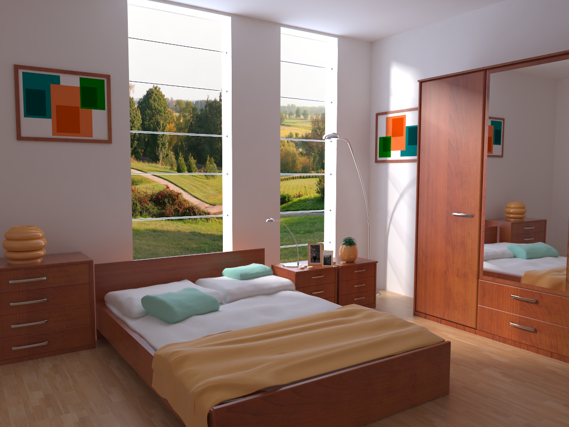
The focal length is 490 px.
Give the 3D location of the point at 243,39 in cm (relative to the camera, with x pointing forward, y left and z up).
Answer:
(435, 37, 153)

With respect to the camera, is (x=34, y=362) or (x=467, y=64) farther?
(x=467, y=64)

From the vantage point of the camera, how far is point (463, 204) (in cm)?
379

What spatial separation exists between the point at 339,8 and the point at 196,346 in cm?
301

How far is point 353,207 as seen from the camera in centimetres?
520

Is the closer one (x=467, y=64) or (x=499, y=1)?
(x=499, y=1)

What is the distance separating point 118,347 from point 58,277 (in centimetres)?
64

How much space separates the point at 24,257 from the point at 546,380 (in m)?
3.32

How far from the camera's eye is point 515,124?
3402 millimetres

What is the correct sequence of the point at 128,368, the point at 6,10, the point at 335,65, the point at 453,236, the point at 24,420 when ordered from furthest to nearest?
the point at 335,65
the point at 453,236
the point at 6,10
the point at 128,368
the point at 24,420

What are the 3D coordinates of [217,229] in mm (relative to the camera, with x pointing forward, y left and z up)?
(6549, 890, -218)

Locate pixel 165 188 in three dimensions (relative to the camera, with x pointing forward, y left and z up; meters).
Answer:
(6.20, 1.50, 0.32)

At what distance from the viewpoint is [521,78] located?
132 inches

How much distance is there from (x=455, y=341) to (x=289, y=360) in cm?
176

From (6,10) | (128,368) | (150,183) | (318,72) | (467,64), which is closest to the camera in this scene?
(128,368)

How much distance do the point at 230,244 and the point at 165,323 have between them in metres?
1.54

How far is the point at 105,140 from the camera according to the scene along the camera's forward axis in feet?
12.3

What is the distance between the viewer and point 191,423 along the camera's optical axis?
206 centimetres

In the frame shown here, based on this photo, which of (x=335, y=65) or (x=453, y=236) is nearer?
(x=453, y=236)

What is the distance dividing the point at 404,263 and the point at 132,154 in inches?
135

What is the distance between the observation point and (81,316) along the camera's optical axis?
3.36 m

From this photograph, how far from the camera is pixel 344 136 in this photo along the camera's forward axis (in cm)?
507

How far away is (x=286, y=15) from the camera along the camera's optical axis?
4.31m
